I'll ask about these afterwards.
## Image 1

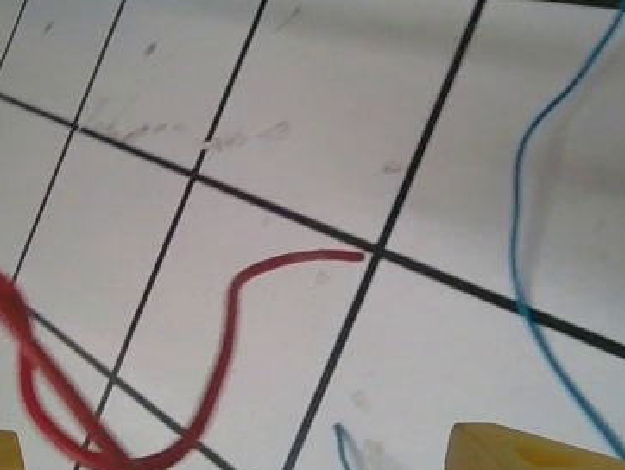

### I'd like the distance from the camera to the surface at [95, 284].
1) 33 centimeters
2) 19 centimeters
1)

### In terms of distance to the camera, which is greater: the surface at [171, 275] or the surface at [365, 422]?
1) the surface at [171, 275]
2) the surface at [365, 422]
1)

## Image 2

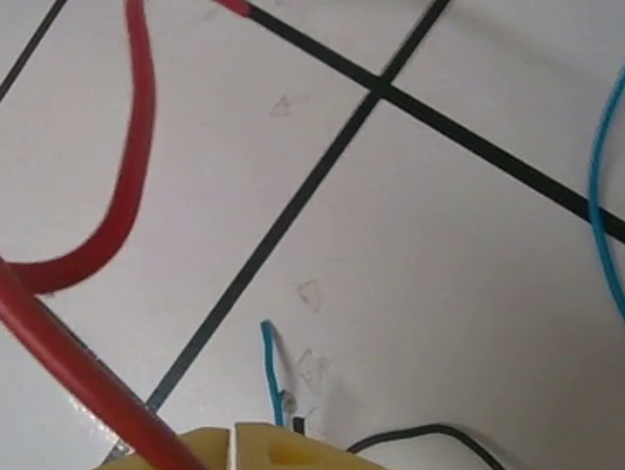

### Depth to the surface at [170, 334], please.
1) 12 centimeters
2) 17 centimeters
2)

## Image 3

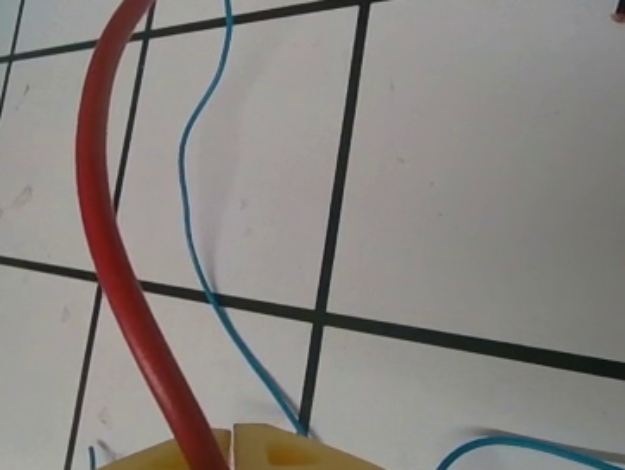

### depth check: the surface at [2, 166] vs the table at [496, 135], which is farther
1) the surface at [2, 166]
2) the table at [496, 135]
1)

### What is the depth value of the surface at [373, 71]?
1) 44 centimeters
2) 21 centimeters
2)

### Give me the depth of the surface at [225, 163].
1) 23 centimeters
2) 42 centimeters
1)

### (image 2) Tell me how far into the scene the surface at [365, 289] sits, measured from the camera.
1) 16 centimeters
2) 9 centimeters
1)

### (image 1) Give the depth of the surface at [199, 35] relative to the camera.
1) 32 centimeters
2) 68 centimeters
1)

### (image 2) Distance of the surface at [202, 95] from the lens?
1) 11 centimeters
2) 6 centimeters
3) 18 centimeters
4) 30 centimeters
3)

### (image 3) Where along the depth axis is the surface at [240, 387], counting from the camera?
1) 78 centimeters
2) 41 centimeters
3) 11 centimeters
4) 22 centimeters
4)

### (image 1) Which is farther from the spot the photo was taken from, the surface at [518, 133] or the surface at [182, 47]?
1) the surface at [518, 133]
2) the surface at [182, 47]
2)

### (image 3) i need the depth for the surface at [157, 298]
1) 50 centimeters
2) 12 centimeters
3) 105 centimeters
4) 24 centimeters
4)

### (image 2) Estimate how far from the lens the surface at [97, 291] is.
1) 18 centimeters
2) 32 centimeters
1)

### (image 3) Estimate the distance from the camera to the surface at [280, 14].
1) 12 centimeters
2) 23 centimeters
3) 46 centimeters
2)

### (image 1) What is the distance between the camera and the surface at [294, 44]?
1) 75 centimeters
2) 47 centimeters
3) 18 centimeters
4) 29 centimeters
4)

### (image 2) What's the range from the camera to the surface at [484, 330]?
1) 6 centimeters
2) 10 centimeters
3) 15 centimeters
3)

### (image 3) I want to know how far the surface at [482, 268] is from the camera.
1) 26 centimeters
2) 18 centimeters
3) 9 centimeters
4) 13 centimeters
2)

